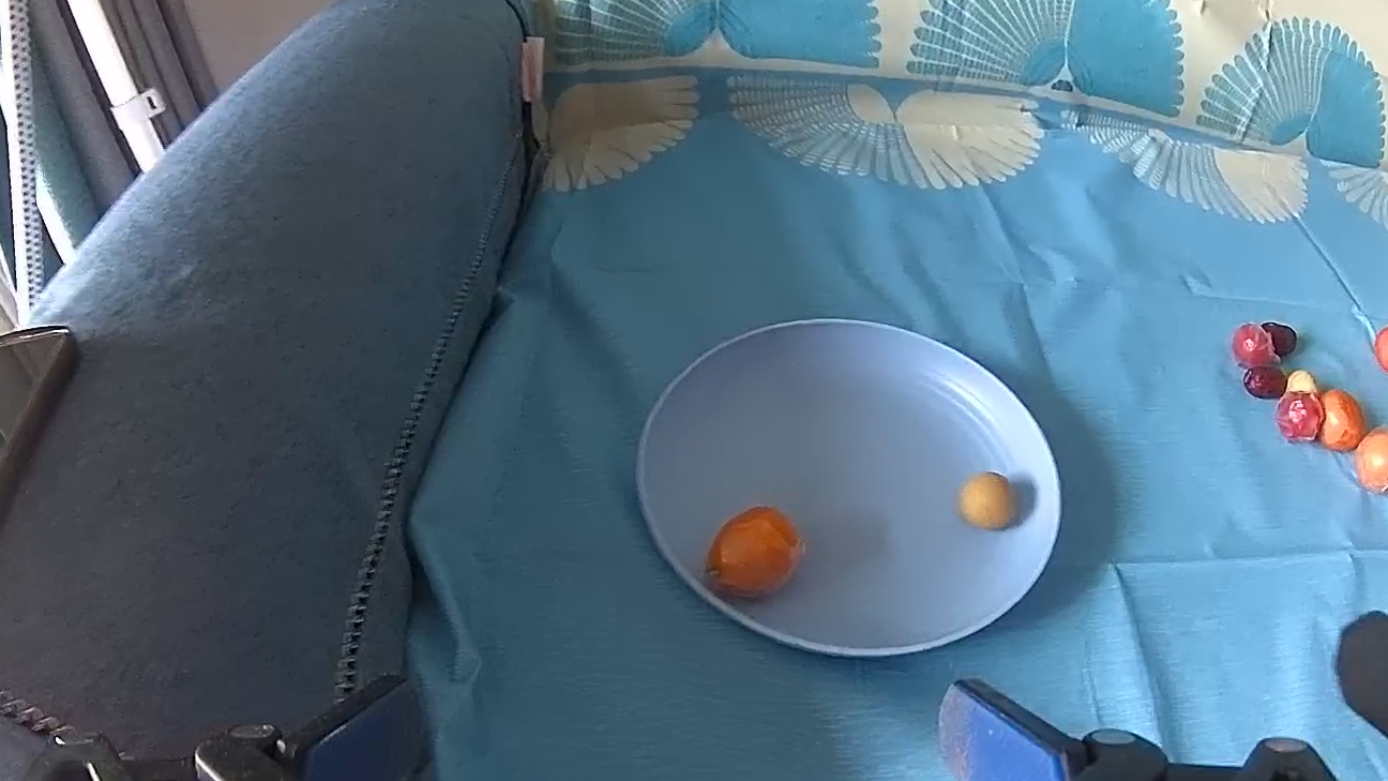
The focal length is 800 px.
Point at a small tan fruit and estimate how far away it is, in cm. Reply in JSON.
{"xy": [985, 501], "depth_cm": 35.2}
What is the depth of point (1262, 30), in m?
0.51
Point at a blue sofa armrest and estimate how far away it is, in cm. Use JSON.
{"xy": [258, 377], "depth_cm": 27.2}
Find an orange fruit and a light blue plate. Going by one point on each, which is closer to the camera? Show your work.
Orange fruit: at (754, 551), depth ~ 33.2 cm
Light blue plate: at (846, 377), depth ~ 41.9 cm
Compare the depths: 33.2 < 41.9
Closer: orange fruit
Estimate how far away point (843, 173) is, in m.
0.56
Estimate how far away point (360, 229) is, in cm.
35.0
